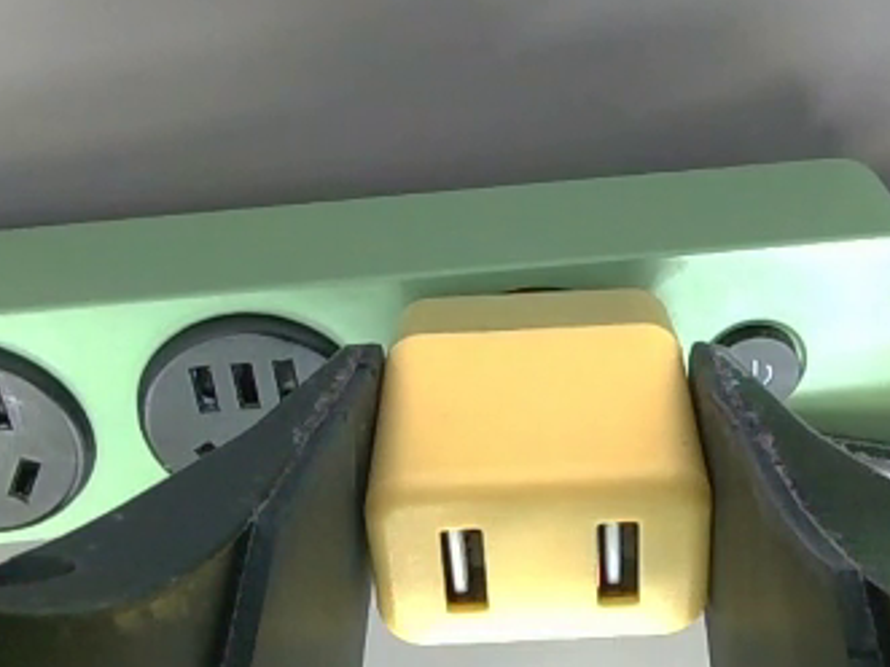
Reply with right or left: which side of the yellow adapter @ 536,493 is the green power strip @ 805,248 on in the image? Right.
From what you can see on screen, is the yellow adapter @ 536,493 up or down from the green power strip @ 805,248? Down.
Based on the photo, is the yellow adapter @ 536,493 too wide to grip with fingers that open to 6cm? No.
